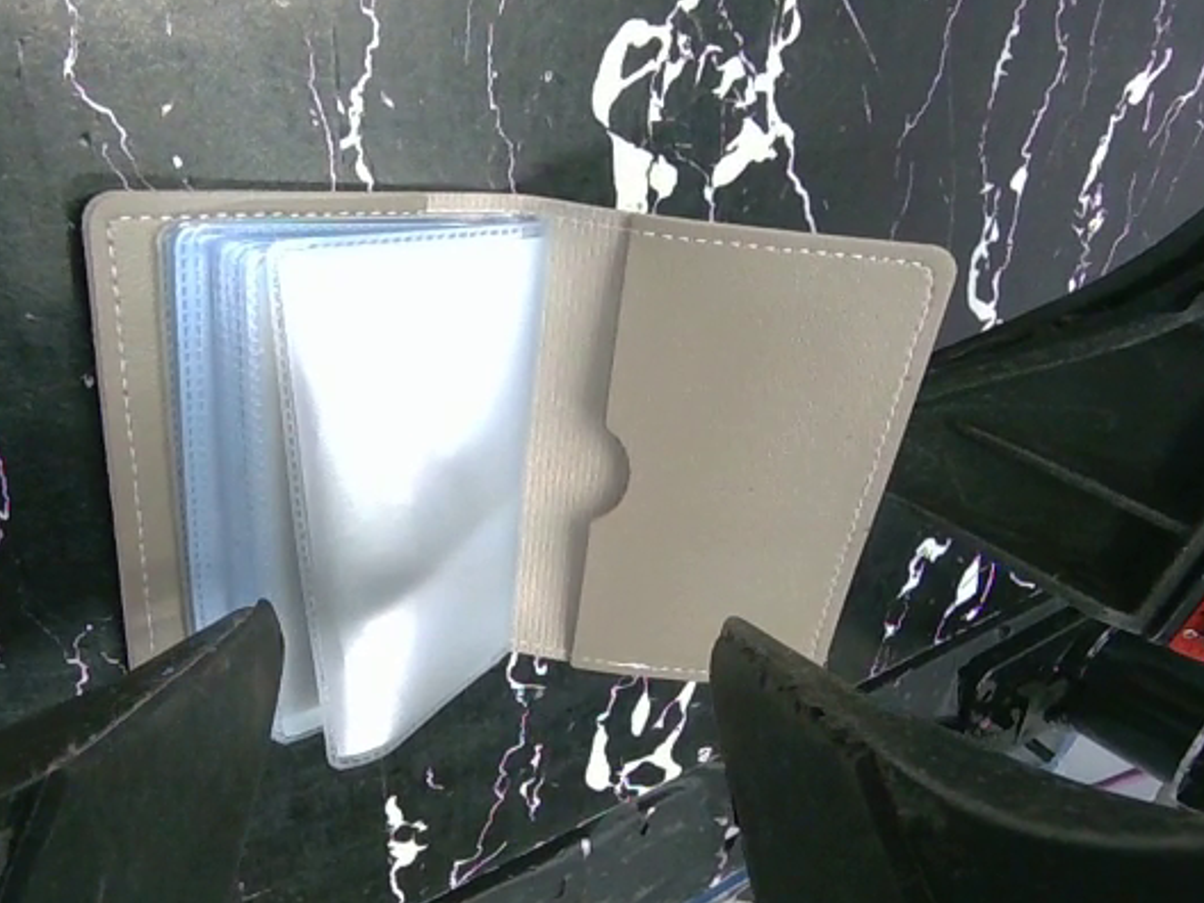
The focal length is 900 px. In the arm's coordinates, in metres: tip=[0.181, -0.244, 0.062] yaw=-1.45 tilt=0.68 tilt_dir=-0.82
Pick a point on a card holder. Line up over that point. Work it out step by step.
Card holder: pixel (468, 429)
Where the gripper would land: (414, 560)
Offset right in the image ~ 0.015 m
Offset up in the image ~ 0.022 m
Image right, in the arm's axes = (cos(yaw), sin(yaw)) = (cos(-1.45), sin(-1.45)) = (0.121, -0.993)
Image up, in the arm's axes = (-sin(yaw), cos(yaw)) = (0.993, 0.121)
Move = offset right * image right + offset up * image up = 0.015 * (0.121, -0.993) + 0.022 * (0.993, 0.121) = (0.024, -0.012) m
New position = tip + move = (0.181, -0.244) + (0.024, -0.012) = (0.205, -0.256) m
Distance to move = sqrt(0.024**2 + (-0.012)**2) = 0.027 m
Lined up before moving (within 0.02 m)? 0.027 >= 0.02, so no
